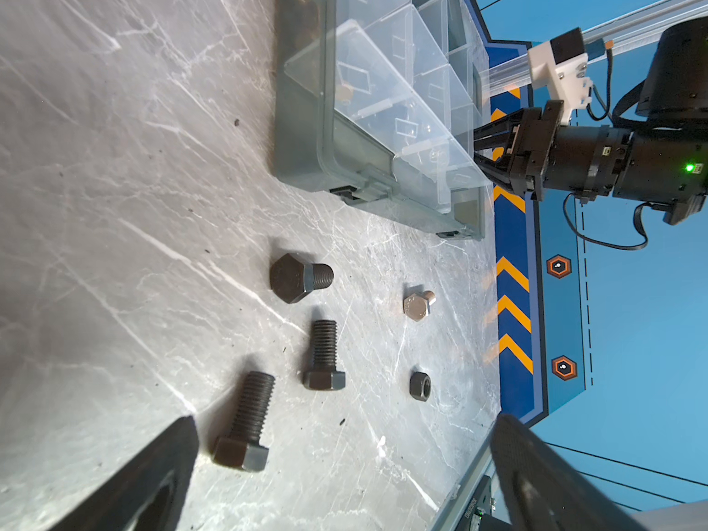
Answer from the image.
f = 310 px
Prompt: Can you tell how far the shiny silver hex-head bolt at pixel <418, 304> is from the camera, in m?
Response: 0.306

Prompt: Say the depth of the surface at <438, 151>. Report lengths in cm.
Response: 27.0

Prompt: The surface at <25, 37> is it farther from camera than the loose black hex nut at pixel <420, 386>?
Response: no

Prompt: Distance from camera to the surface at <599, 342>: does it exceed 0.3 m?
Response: yes

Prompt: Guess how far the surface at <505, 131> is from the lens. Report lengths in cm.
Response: 32.6

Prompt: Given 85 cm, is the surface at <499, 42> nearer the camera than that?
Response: yes

